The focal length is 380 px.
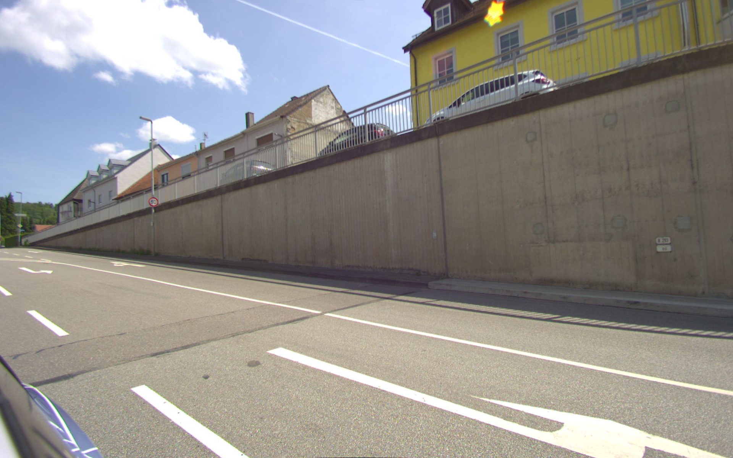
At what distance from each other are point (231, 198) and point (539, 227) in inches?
539

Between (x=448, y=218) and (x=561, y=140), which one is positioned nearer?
(x=561, y=140)

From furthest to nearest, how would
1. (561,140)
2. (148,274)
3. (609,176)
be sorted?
(148,274) > (561,140) > (609,176)

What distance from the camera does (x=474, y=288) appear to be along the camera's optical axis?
8761mm

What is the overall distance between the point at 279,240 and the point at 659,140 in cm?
1227

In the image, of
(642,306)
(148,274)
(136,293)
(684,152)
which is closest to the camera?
(642,306)

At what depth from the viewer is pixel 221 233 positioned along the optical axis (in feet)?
60.3

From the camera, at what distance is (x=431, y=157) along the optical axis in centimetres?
1077

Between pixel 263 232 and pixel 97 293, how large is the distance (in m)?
6.93

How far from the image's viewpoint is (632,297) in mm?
6935

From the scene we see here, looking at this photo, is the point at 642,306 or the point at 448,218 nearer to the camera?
the point at 642,306

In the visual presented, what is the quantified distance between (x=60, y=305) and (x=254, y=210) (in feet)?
29.2

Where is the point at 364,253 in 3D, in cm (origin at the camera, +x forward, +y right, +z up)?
(1239, 11, -83)

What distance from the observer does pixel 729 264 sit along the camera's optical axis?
22.6 ft

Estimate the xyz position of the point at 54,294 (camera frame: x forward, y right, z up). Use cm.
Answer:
(975, -785, -166)

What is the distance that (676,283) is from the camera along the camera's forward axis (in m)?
7.32

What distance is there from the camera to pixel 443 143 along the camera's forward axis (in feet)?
34.4

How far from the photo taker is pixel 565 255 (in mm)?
8549

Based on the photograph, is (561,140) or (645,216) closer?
(645,216)

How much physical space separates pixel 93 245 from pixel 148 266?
19.7 m

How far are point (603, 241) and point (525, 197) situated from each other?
187cm

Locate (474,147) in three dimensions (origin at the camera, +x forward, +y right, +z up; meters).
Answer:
(9.94, 2.96, 2.05)

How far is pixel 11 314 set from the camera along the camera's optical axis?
7.32 meters
